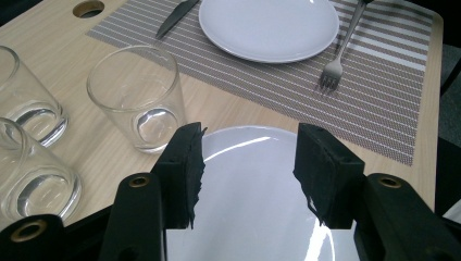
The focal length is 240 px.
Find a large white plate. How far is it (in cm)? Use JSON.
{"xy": [270, 30], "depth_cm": 34.3}
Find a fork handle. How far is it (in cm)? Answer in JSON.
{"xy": [356, 20], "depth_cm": 33.3}
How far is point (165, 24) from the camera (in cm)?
35.1
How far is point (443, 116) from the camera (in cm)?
106.3
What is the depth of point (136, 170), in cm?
24.0
